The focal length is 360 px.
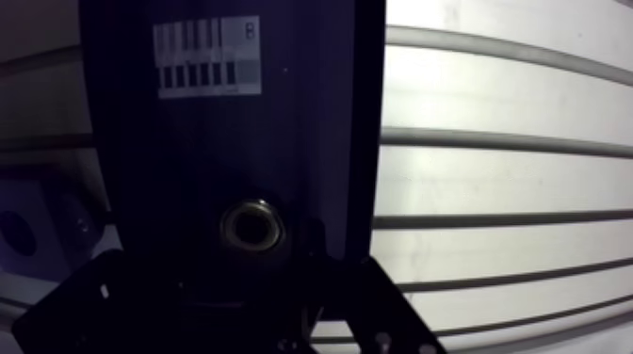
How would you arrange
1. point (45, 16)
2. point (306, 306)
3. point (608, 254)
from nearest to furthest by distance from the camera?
point (306, 306), point (45, 16), point (608, 254)

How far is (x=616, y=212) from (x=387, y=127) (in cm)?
20.1

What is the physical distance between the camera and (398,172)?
0.183 meters

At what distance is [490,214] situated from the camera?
199mm

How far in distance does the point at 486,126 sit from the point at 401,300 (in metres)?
0.113

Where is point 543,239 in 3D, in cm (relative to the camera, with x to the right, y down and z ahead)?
(15.5, 3.6, 20.6)

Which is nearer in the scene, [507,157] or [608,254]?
[507,157]

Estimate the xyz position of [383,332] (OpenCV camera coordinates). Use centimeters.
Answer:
(1.9, 4.0, 9.2)

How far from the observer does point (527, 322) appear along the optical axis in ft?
0.803

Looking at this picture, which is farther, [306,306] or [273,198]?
[273,198]

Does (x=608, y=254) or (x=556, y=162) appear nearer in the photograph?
(x=556, y=162)

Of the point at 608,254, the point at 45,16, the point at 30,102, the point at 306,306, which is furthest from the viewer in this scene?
the point at 608,254

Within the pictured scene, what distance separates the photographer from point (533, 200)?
191 millimetres

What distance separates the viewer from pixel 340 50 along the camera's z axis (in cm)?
14.9

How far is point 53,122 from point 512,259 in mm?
298

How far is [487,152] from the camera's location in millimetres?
178

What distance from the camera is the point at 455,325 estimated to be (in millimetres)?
238

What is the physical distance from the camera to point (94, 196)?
0.618 ft

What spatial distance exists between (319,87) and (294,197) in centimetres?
5.6

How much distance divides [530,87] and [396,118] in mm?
78

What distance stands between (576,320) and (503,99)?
23.8 centimetres

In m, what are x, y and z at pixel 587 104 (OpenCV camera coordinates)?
(0.162, -0.048, 0.164)

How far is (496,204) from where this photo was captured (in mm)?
192
